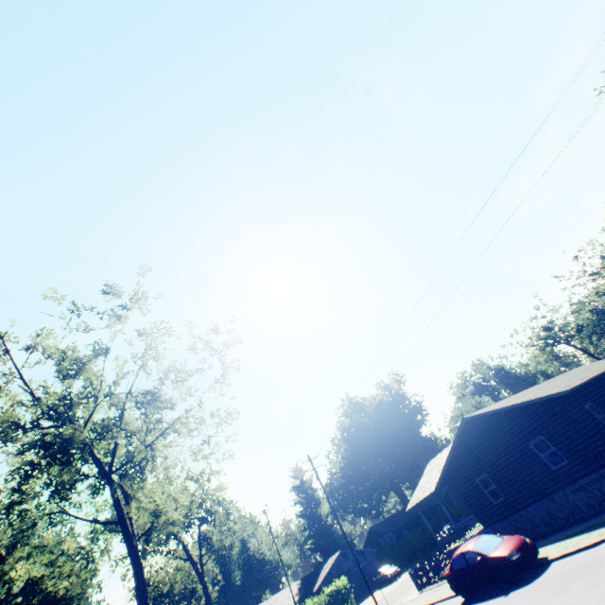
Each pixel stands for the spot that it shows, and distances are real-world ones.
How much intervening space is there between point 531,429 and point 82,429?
26365 millimetres

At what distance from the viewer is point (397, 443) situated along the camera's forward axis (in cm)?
6291

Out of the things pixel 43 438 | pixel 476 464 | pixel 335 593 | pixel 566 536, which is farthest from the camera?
pixel 335 593

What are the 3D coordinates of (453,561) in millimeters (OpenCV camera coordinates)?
(7488, 12840, 15023)

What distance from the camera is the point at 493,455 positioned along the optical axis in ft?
65.5

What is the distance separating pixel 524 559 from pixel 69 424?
22.7 m

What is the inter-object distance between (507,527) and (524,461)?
3883 millimetres

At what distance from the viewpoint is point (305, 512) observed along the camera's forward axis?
6338 centimetres

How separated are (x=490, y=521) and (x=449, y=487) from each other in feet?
152

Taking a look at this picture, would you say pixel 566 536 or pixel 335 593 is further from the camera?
pixel 335 593

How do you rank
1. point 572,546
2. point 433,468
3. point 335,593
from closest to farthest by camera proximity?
point 572,546 < point 433,468 < point 335,593

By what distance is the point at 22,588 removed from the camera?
43875mm

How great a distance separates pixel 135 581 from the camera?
15.7 m

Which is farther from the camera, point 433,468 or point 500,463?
point 433,468

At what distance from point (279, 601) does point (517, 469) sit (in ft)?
146

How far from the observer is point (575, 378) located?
20.4 metres

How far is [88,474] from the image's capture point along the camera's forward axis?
22266mm

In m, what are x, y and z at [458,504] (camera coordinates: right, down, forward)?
(23.77, 30.67, 45.97)

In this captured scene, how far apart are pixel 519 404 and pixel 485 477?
9678mm

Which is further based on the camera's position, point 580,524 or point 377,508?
point 377,508

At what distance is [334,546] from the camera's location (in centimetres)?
5894

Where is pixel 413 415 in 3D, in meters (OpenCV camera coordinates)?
(25.13, 25.56, 68.44)

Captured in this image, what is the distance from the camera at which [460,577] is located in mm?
14523
